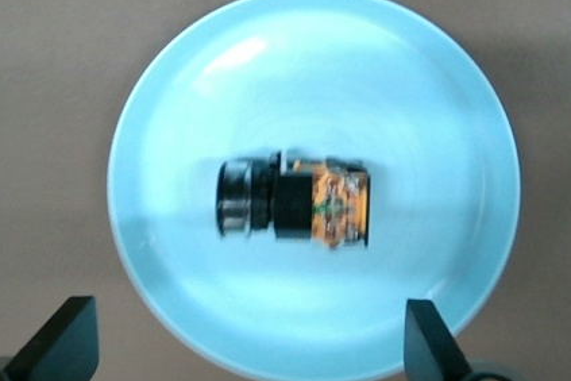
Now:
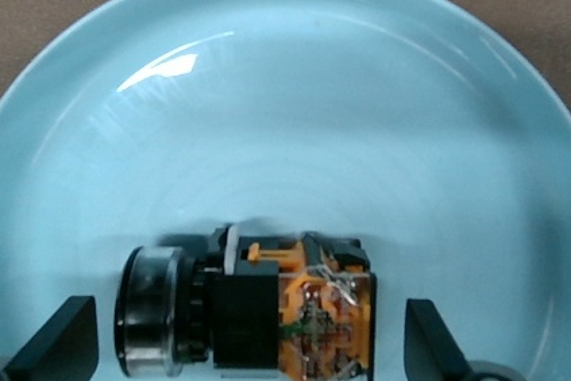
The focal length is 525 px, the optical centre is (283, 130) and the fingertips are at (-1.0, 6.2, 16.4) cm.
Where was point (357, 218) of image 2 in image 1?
[361, 149]
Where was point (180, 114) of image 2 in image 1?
[250, 81]
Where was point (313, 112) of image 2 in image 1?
[335, 82]
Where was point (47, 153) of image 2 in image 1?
[167, 105]
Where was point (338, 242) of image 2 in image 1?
[348, 162]
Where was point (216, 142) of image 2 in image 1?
[273, 98]
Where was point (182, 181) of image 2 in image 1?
[251, 122]
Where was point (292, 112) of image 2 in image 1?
[322, 82]
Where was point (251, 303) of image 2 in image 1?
[295, 192]
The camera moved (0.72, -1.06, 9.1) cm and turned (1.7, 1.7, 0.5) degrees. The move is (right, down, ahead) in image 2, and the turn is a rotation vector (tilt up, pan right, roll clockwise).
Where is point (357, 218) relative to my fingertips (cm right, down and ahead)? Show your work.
In image 1: (361, 149)
Lens distortion: small
Without the rotation = (361, 149) rotated by (-1.7, -1.7, -0.5) degrees = (345, 164)
Parallax in y = 164 − 218 = -54 px
Pixels from centre = 164 − 130 = 34 px
Depth = (focal length × move down − pixels from centre × move ahead) / parallax = (525 × (-1.06) − 34 × 9.1) / (-54) = (-556.5 − 309.4) / (-54) = -865.9 / (-54) = 16.0 cm
Right of the camera = (x − centre x) × depth / focal length = (357 − 283) × 16.0 / 525 = 2.3 cm
Down from the camera = (y − centre y) × depth / focal length = (218 − 130) × 16.0 / 525 = 2.7 cm
From the fingertips = (right, down, depth) − fingertips = (2.3, 2.7, 16.0) − (-1.0, 6.2, 16.4) = (3.3, -3.5, -0.4) cm
Between the fingers? no
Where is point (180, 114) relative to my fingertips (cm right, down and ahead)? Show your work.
In image 1: (250, 81)
Lens distortion: small
Without the rotation = (250, 81) rotated by (-1.7, -1.7, -0.5) degrees = (234, 97)
Parallax in x = 234 − 180 = 54 px
Pixels from centre = 234 − 283 = -49 px
Depth = (focal length × move right − pixels from centre × move ahead) / parallax = (525 × 0.72 − (-49) × 9.1) / 54 = (378 − (-445.9)) / 54 = 823.9 / 54 = 15.3 cm
Right of the camera = (x − centre x) × depth / focal length = (180 − 283) × 15.3 / 525 = -3.0 cm
Down from the camera = (y − centre y) × depth / focal length = (114 − 130) × 15.3 / 525 = -0.5 cm
From the fingertips = (right, down, depth) − fingertips = (-3.0, -0.5, 15.3) − (-1.0, 6.2, 16.4) = (-2.0, -6.7, -1.1) cm
Between the fingers? no
